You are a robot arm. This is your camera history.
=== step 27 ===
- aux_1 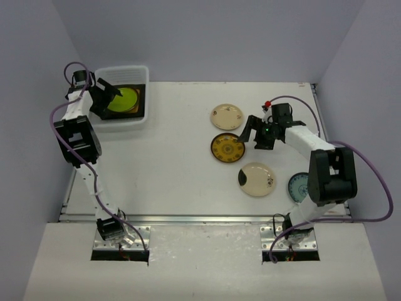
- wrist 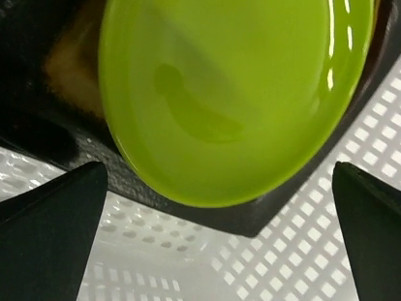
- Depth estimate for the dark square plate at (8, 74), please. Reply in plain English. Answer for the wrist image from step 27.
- About 5.5 inches from the camera.
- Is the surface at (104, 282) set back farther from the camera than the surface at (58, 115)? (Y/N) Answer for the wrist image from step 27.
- Y
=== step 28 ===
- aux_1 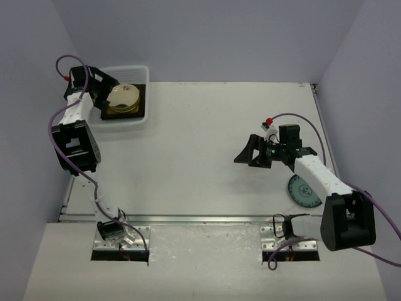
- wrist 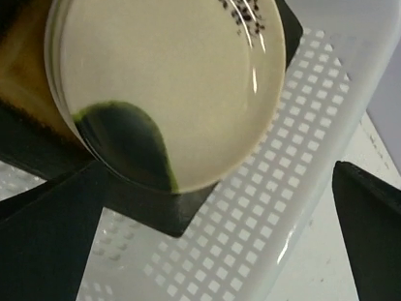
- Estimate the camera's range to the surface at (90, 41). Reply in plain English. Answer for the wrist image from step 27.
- Around 5.9 inches.
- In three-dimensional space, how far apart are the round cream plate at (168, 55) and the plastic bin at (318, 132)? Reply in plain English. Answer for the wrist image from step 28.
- approx 5.2 inches
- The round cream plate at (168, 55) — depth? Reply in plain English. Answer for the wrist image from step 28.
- The depth is 8.5 inches.
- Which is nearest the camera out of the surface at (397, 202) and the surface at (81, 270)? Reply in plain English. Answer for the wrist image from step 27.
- It's the surface at (397, 202).
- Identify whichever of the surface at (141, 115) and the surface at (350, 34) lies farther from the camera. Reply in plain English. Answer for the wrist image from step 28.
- The surface at (350, 34) is further away.
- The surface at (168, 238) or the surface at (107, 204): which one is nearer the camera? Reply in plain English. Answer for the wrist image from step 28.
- The surface at (107, 204) is nearer.
